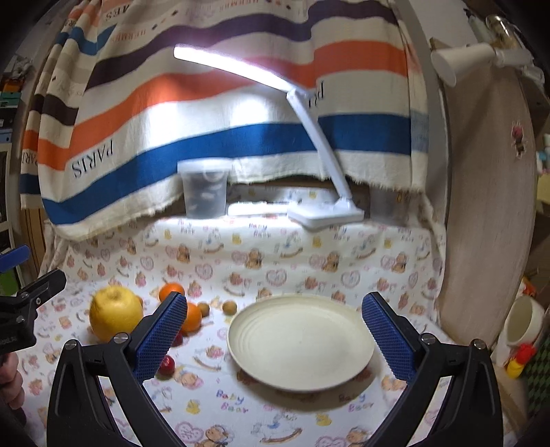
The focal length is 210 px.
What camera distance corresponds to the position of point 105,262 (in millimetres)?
371

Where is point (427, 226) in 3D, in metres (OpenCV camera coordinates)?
(0.308, -0.012, 0.345)

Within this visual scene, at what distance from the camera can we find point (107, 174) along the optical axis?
11.88 inches

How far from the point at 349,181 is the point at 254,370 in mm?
362

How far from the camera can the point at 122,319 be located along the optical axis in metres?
0.202

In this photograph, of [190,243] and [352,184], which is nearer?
[190,243]

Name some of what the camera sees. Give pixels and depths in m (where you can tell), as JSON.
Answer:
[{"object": "pomelo", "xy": [116, 313], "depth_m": 0.197}, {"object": "plate", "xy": [301, 346], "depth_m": 0.252}, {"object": "small red-and-yellow toy", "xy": [519, 361]}, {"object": "white mug", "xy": [523, 322]}]

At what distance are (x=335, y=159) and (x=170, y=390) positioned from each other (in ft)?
1.347

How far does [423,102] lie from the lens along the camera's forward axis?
0.214 metres

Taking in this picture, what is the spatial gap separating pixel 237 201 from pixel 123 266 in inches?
11.83

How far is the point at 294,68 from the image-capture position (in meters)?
0.336

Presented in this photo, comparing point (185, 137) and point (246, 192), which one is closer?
point (185, 137)

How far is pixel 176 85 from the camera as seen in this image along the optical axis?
29.8cm

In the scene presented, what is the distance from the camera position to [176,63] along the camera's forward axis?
277 millimetres

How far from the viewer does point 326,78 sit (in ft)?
0.932

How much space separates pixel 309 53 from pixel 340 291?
1.586 feet

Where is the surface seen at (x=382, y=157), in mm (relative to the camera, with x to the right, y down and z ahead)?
(162, -112, 278)

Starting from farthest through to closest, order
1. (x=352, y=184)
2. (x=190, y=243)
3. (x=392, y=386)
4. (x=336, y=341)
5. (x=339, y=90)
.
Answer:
(x=352, y=184), (x=190, y=243), (x=339, y=90), (x=336, y=341), (x=392, y=386)
